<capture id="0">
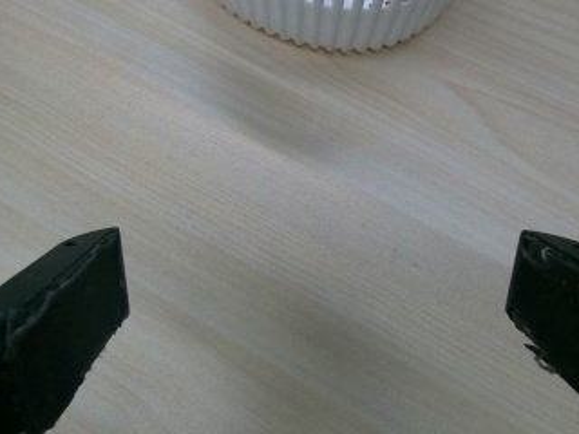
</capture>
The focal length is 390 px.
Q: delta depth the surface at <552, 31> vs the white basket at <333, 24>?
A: 2.7cm.
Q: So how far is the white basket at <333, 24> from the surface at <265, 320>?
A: Close to 13.0cm.
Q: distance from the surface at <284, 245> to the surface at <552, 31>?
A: Best guess: 17.3cm.
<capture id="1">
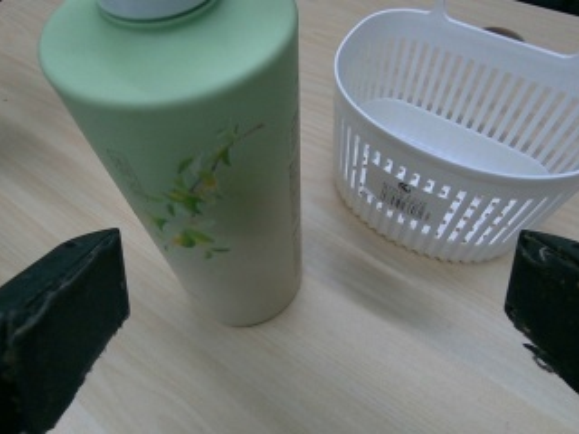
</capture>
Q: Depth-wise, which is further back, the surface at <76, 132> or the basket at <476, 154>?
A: the surface at <76, 132>
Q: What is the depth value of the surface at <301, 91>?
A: Looks like 37.3cm.
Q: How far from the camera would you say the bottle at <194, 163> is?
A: 11.7cm, roughly.
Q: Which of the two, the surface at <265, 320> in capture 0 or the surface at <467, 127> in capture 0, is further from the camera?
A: The surface at <467, 127> in capture 0 is further away.
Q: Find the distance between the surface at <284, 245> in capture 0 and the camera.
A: About 16.6cm from the camera.
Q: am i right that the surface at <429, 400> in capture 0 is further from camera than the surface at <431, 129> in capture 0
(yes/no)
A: No
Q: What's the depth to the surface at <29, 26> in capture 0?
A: Estimated at 19.5cm.
